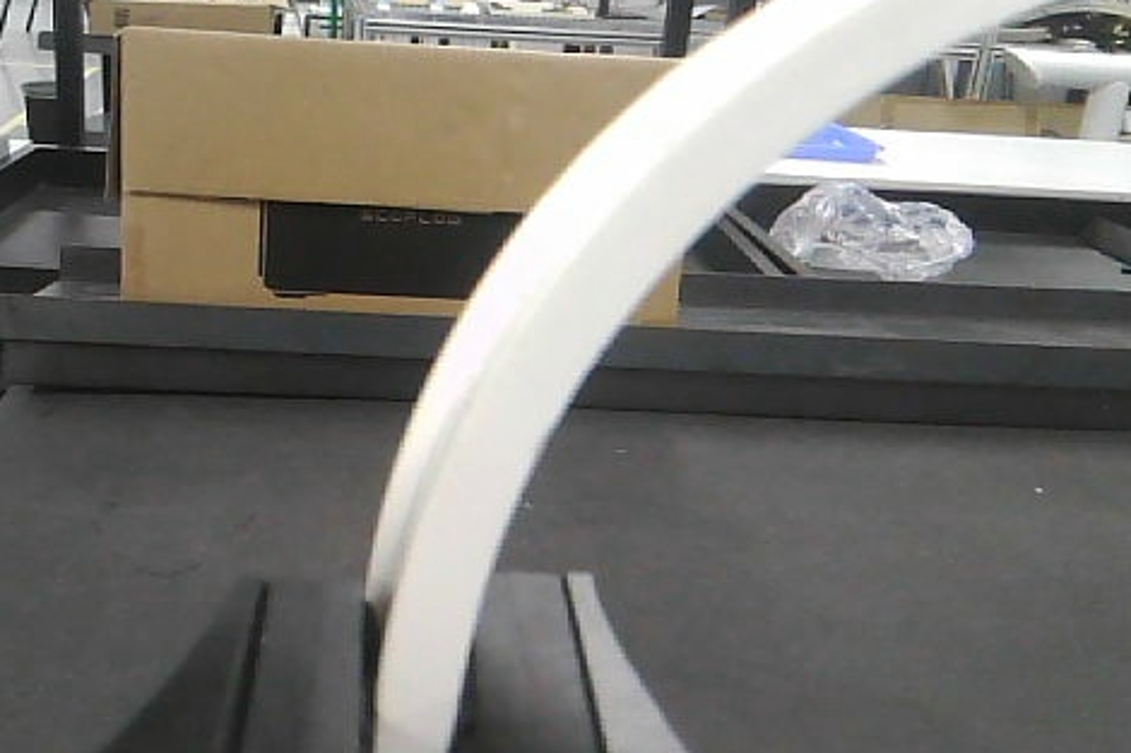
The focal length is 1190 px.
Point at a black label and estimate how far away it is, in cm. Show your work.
Position in the image: (419, 246)
Endpoints: (387, 294), (389, 207)
Size in pixels = √((389 - 387)² + (294 - 207)²) = 87 px
True size ≈ 7.3 cm
Depth = focal length · true size / size in pixels = 1190 · 7.3 / 87 = 99.9 cm
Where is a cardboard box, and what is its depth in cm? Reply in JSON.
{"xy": [347, 119], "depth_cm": 94.8}
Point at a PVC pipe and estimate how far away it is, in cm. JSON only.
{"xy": [489, 393], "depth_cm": 9.1}
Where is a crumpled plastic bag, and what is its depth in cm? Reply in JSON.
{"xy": [874, 232], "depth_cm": 172.7}
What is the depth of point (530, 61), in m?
0.939
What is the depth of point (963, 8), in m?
0.096
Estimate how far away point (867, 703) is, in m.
0.666
